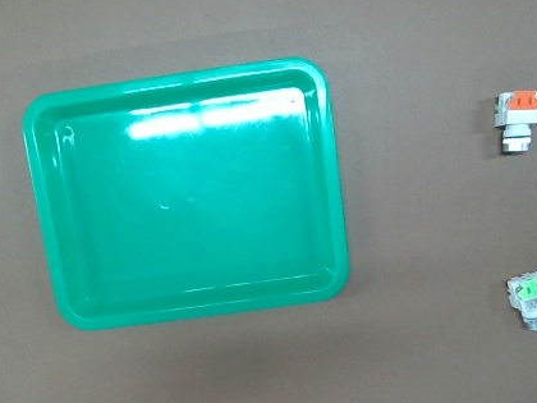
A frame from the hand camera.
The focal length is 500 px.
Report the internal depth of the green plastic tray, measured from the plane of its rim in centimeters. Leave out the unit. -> 2.8
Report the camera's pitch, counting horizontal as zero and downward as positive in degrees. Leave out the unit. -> 87
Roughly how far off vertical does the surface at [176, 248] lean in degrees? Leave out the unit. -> 90
